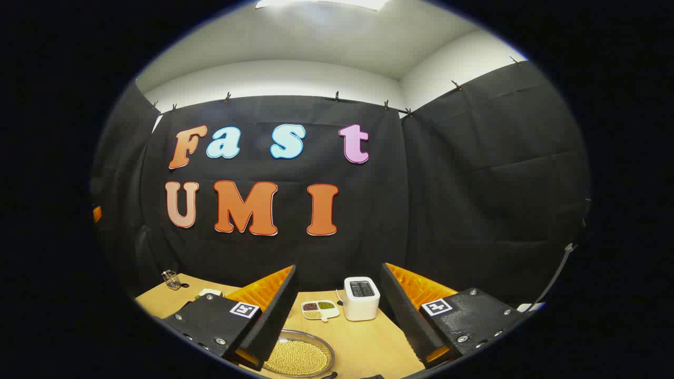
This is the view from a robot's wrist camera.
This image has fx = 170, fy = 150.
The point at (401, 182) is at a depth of 1.035 meters.
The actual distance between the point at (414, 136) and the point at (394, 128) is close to 0.167 meters.
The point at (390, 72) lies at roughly 1.725 meters from the camera.
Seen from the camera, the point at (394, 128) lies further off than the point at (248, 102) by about 0.255 meters.
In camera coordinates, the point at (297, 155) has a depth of 0.892 meters.
